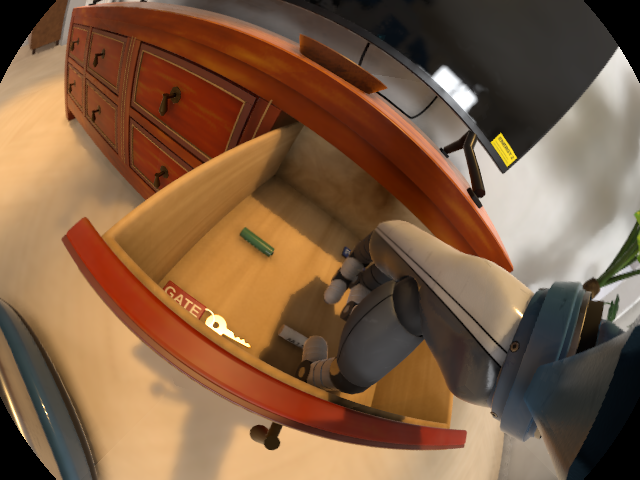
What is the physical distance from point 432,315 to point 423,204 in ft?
0.64

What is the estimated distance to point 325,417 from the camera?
0.08 meters

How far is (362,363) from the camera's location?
0.333ft

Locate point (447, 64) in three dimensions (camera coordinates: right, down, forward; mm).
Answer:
(210, -289, 225)

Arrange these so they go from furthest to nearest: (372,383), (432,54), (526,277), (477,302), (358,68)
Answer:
(526,277)
(432,54)
(358,68)
(372,383)
(477,302)

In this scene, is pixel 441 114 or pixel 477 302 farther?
pixel 441 114

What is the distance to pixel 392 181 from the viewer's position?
0.772ft

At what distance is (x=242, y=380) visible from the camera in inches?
2.74

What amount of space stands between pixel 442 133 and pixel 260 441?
2.302ft

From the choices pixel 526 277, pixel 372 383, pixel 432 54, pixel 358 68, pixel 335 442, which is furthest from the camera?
pixel 526 277

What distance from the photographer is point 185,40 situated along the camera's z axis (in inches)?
6.71

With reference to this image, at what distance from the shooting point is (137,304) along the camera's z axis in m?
0.06

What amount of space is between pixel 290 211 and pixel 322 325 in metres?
0.18

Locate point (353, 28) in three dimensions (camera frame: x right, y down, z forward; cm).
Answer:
(5.7, -35.8, 23.4)

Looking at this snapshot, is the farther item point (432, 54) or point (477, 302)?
point (432, 54)

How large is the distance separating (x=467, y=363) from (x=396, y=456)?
0.87m

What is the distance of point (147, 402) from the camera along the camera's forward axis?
10.56 inches

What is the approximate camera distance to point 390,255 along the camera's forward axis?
126 millimetres

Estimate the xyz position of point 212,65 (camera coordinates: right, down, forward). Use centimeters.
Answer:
(-14.5, -23.5, 19.6)

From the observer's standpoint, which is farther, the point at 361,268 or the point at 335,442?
the point at 335,442

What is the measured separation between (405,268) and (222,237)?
219 mm

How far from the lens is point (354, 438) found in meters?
0.07

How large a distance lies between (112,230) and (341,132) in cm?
22.8
